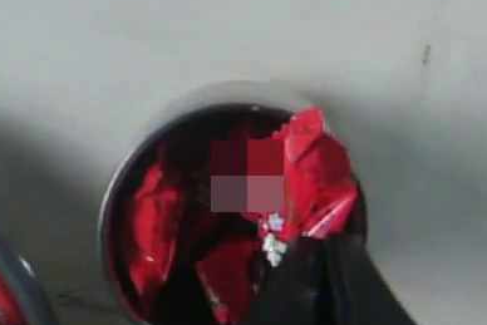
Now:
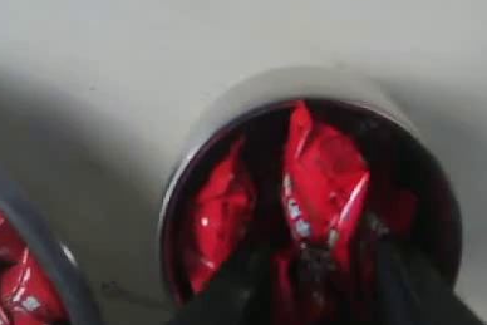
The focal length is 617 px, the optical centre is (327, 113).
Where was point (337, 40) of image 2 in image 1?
[269, 58]
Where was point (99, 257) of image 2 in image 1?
[55, 269]
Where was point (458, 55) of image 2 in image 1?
[379, 68]
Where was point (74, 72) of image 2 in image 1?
[26, 96]
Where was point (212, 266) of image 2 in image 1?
[149, 258]
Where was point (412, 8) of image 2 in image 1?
[335, 27]
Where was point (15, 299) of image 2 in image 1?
out of view
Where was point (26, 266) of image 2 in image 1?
out of view
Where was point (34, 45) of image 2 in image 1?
out of view
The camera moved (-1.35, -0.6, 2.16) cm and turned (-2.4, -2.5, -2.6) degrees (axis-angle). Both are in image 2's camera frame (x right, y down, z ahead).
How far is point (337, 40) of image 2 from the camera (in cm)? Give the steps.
In image 1: (269, 58)
Lens distortion: small
Without the rotation = (269, 58) rotated by (2.4, 2.5, 2.6) degrees = (299, 30)
Shift in x = 299 - 337 = -38 px
Pixels from centre = 299 - 327 = -28 px
Depth = (focal length * move right - pixels from centre * move ahead) / shift = (617 * (-1.35) - (-28) * 2.16) / (-38) = (-832.95 - (-60.48)) / (-38) = -772.47 / (-38) = 20.3 cm
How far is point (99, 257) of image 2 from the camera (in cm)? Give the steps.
In image 1: (55, 269)
Lens distortion: small
Without the rotation = (55, 269) rotated by (2.4, 2.5, 2.6) degrees = (83, 228)
Shift in y = 228 - 257 = -29 px
Pixels from centre = 228 - 113 = 115 px
Depth = (focal length * move down - pixels from centre * move ahead) / shift = (617 * (-0.6) - 115 * 2.16) / (-29) = (-370.2 - 248.4) / (-29) = -618.6 / (-29) = 21.3 cm
